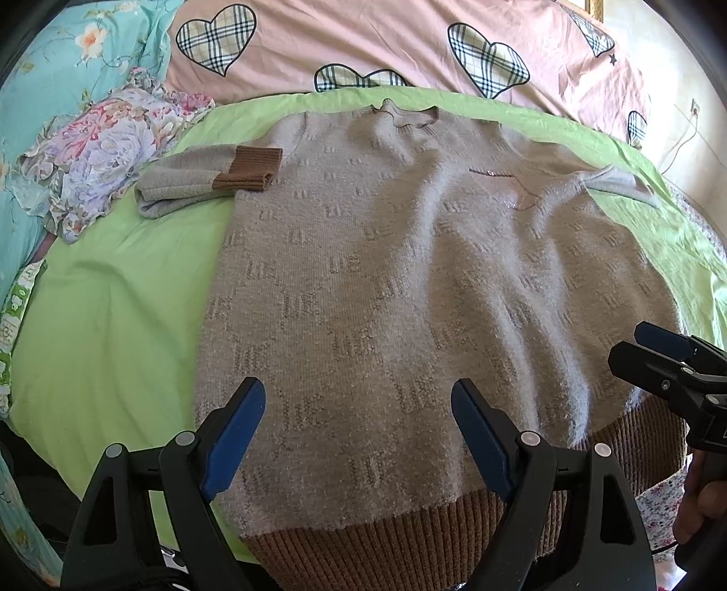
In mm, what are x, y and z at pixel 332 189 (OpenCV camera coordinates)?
(-26, -122, 279)

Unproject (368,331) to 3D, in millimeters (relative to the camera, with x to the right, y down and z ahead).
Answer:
(6, 16, 166)

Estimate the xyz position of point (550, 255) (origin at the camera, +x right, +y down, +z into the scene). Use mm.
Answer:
(190, -48, 225)

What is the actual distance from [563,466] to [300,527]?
12.8 centimetres

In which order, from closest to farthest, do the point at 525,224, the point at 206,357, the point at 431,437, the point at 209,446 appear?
the point at 209,446
the point at 431,437
the point at 206,357
the point at 525,224

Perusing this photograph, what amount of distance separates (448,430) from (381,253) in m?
0.134

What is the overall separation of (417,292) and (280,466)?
138 millimetres

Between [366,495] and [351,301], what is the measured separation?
4.72 inches

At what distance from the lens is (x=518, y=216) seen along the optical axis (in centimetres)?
26.8

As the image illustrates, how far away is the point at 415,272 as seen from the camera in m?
0.197

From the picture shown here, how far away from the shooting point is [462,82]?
0.442m

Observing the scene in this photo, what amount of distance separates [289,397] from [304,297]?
0.072 metres

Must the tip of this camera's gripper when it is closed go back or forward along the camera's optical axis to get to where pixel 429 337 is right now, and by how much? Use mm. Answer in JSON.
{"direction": "forward", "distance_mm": 39}

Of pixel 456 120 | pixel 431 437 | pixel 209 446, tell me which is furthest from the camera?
pixel 456 120

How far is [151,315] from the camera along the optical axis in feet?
0.578

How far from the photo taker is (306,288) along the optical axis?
7.63 inches

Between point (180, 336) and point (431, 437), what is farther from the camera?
point (180, 336)

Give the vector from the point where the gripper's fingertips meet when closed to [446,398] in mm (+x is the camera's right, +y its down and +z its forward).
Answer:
(50, 17, 13)

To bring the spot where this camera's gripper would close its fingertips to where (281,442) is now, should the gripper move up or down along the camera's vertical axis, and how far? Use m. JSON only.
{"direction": "down", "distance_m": 0.038}

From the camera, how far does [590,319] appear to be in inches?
7.05

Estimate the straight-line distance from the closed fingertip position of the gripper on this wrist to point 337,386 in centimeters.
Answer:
2.3

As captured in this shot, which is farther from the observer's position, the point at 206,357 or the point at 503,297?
the point at 503,297

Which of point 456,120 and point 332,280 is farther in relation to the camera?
point 456,120

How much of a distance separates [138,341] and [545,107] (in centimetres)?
85.0

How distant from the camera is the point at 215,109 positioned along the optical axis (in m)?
0.455

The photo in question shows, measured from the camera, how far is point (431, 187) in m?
0.267

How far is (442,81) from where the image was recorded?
449 millimetres
